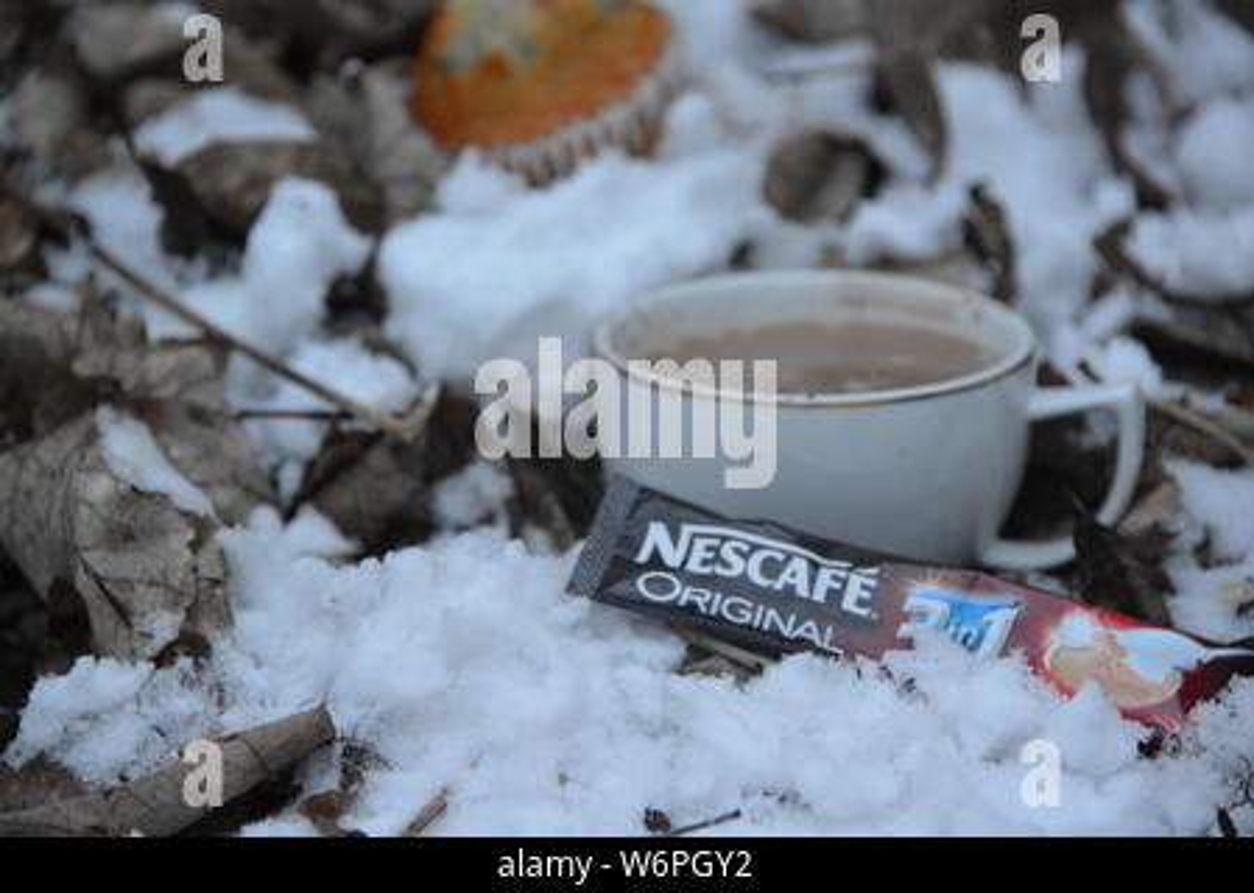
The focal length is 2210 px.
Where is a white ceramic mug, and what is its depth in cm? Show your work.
Location: (881, 433)
Endpoints: (596, 350), (1132, 484)
Apparent size = sqrt((1132 - 596)**2 + (484 - 350)**2) = 552 px
Physical size ~ 11.3 cm
Distance = focal length * physical size / apparent size = 2210 * 11.3 / 552 = 45.2 cm
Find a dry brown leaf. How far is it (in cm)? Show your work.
Location: (263, 168)
Endpoints: (180, 171), (375, 191)
Apparent size = sqrt((375 - 180)**2 + (191 - 171)**2) = 196 px
Physical size ~ 4.7 cm
Distance = focal length * physical size / apparent size = 2210 * 4.7 / 196 = 53.0 cm
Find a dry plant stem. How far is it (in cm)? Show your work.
Location: (255, 353)
Endpoints: (90, 249), (411, 439)
Apparent size = sqrt((411 - 90)**2 + (439 - 249)**2) = 373 px
Physical size ~ 8.2 cm
Distance = focal length * physical size / apparent size = 2210 * 8.2 / 373 = 48.6 cm
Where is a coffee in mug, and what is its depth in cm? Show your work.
Location: (839, 353)
Endpoints: (657, 347), (998, 358)
Apparent size = sqrt((998 - 657)**2 + (358 - 347)**2) = 341 px
Physical size ~ 7.4 cm
Distance = focal length * physical size / apparent size = 2210 * 7.4 / 341 = 48.0 cm
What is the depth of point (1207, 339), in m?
0.512
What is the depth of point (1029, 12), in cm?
57.1
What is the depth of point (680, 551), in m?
0.442
